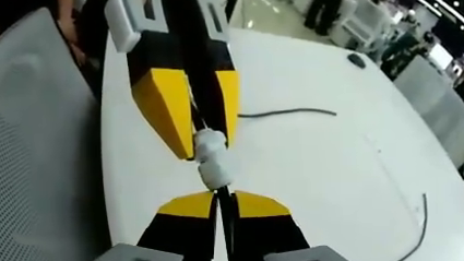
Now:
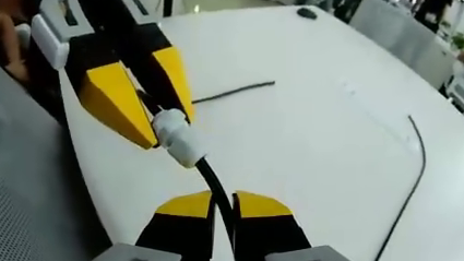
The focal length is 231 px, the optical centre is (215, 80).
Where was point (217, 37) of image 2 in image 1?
[267, 60]
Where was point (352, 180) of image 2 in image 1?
[352, 234]
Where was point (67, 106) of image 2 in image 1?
[106, 81]
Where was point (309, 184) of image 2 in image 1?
[312, 226]
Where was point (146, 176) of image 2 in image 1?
[163, 172]
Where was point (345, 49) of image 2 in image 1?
[383, 105]
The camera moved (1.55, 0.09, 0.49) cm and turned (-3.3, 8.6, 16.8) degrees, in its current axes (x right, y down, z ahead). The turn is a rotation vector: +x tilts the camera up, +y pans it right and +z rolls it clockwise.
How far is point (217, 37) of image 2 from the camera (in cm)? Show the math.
In image 1: (267, 60)
Lens distortion: small
Without the rotation = (267, 60) rotated by (3.3, -8.6, -16.8) degrees = (222, 38)
Parallax in x = 222 - 217 = 5 px, too small to triangulate
Estimated depth ≈ 61.6 cm
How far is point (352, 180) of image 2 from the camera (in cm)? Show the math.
In image 1: (352, 234)
Lens distortion: too large to triangulate
Estimated depth ≈ 31.1 cm
